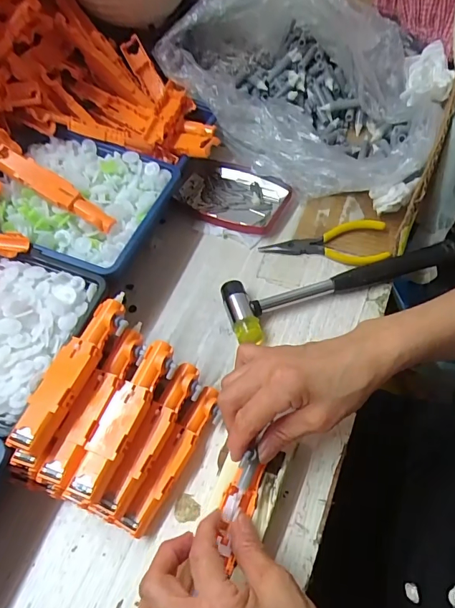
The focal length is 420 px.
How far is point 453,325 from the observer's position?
0.280 meters

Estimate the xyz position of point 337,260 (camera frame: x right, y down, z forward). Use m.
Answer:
(0.111, -0.043, 0.416)

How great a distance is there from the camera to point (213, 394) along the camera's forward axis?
33.6cm

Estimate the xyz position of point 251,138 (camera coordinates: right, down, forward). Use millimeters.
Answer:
(27, -176, 462)

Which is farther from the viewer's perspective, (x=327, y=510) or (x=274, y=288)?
(x=274, y=288)

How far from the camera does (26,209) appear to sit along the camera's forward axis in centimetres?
39.5

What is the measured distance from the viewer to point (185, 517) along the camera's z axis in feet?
0.985

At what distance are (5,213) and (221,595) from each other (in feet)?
1.187

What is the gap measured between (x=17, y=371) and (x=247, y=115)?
13.62 inches

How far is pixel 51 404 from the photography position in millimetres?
282

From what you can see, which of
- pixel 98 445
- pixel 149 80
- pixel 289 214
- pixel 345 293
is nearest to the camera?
pixel 98 445

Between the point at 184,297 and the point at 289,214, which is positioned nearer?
the point at 184,297

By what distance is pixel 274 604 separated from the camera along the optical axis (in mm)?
206

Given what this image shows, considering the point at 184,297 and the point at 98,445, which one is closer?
the point at 98,445

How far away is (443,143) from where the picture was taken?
0.390 meters

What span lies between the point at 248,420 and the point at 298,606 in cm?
10.6

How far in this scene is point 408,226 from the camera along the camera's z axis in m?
0.404

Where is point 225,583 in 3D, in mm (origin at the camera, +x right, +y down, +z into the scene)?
(-1, 151, 211)

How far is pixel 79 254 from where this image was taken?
39.6 cm

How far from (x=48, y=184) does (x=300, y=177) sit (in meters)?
0.242

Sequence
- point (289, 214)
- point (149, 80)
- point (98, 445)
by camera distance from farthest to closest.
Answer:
point (149, 80) → point (289, 214) → point (98, 445)

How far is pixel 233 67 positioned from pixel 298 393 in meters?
0.466

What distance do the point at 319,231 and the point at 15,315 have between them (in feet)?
0.954
